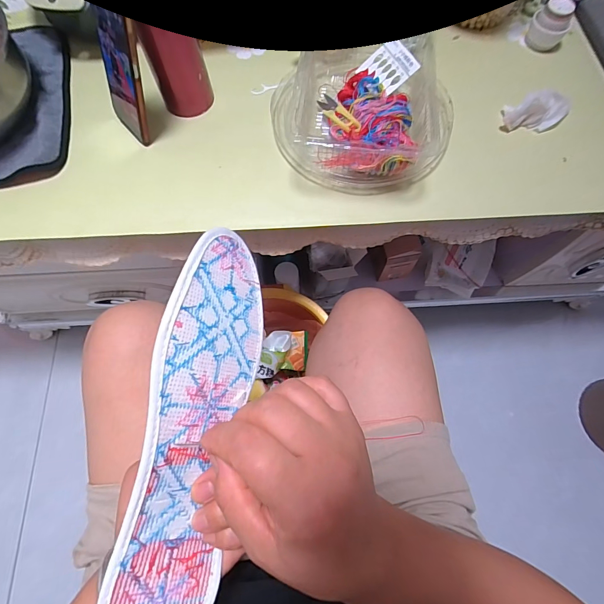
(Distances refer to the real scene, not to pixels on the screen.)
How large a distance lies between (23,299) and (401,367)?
772 mm

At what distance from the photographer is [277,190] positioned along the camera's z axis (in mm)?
442

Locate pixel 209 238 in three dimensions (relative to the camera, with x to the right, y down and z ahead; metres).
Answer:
(-0.061, -0.042, 0.231)

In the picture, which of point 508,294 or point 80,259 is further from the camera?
point 508,294

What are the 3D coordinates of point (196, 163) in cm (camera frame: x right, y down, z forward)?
(-13.9, -18.3, 45.9)

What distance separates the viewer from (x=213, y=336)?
0.735ft

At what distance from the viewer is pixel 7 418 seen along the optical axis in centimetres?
88.0

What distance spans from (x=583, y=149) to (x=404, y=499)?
0.485 m

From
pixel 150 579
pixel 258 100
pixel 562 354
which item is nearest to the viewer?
pixel 150 579

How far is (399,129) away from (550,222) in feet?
0.768

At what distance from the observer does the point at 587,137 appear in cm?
44.7

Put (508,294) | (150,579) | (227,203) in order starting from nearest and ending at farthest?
(150,579)
(227,203)
(508,294)

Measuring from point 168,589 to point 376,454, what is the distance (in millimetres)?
245

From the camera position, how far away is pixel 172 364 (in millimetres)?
200

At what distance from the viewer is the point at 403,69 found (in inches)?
17.53

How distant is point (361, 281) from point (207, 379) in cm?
59.3

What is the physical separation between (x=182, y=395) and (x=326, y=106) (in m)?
0.427

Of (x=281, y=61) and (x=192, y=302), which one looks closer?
(x=192, y=302)

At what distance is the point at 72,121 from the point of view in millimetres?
483

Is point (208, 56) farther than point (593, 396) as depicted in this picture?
No

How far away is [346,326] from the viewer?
18.58 inches

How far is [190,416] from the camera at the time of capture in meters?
0.210

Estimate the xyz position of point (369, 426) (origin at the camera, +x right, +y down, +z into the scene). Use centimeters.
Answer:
(7.9, 14.5, 40.8)
